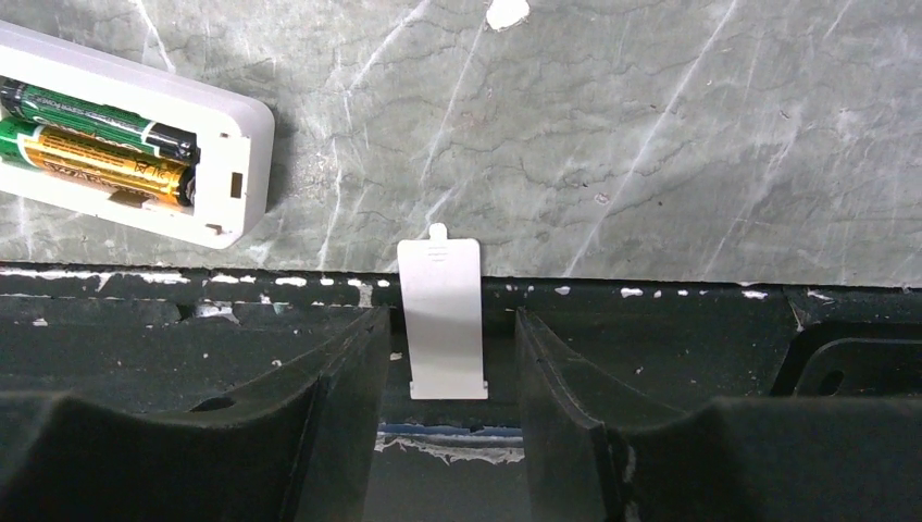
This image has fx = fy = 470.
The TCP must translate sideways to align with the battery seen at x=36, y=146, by 9.4 centimetres to the left.
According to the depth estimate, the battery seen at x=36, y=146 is 10.8 centimetres from the camera.
